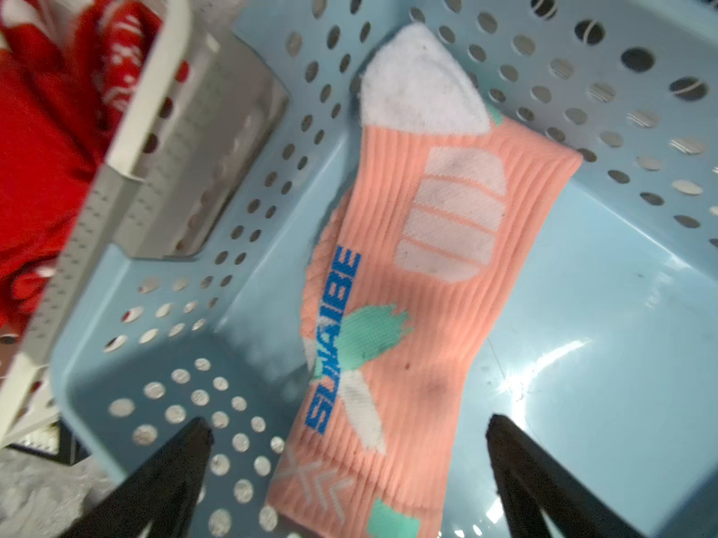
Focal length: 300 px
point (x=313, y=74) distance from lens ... 5 inches
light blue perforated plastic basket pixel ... (x=633, y=302)
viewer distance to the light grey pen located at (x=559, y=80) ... Can't see any light grey pen
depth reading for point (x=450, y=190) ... 5 inches
